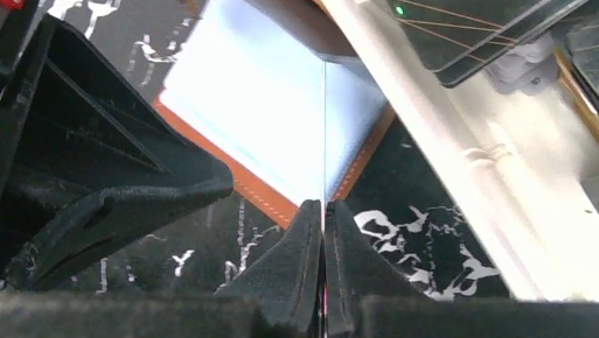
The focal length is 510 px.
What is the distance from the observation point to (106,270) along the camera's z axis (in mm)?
277

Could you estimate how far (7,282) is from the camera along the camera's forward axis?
3.89 inches

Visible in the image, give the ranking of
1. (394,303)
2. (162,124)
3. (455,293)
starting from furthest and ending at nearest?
(455,293)
(162,124)
(394,303)

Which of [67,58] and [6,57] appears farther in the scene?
[67,58]

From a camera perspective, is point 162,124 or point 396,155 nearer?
point 162,124

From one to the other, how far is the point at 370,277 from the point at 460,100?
115 millimetres

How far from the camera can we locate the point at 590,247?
0.164 meters

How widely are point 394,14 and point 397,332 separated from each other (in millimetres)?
105

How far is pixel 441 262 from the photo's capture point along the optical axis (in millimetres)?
190

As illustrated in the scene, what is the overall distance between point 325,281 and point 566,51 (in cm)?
8.3

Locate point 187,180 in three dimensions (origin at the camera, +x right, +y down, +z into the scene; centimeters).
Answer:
(-3.4, 0.3, 15.8)

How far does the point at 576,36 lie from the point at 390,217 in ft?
0.335

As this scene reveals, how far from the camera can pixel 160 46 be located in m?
0.254

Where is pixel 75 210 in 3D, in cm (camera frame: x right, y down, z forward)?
(-4.9, 0.9, 11.3)

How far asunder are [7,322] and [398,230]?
6.85 inches

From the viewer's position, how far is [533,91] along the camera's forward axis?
0.170m

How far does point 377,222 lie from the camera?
20.2 centimetres

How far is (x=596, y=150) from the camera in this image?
162 millimetres

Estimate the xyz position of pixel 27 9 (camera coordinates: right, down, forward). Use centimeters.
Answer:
(-6.6, -3.9, 12.5)

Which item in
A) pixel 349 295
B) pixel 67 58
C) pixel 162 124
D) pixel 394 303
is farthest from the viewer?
pixel 162 124

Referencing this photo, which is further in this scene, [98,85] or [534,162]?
[534,162]

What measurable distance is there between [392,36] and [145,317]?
0.347ft

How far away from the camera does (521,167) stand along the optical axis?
0.174 meters
